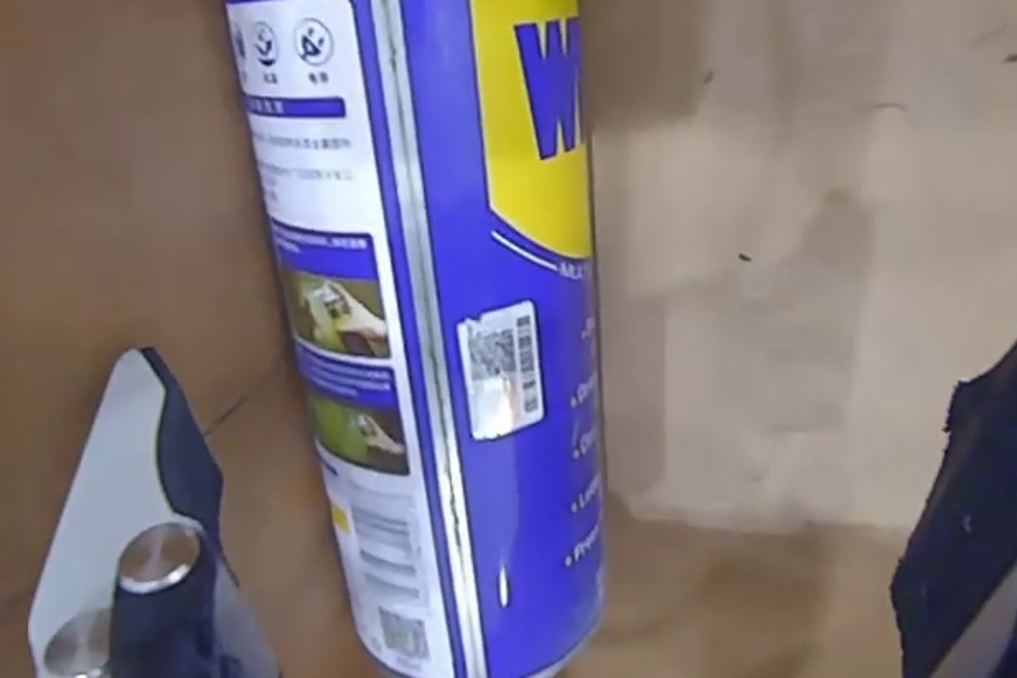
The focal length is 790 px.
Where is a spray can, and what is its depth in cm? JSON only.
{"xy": [399, 20], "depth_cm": 12.0}
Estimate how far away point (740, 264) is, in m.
0.190
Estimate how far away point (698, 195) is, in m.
0.185
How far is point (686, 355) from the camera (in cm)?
20.3
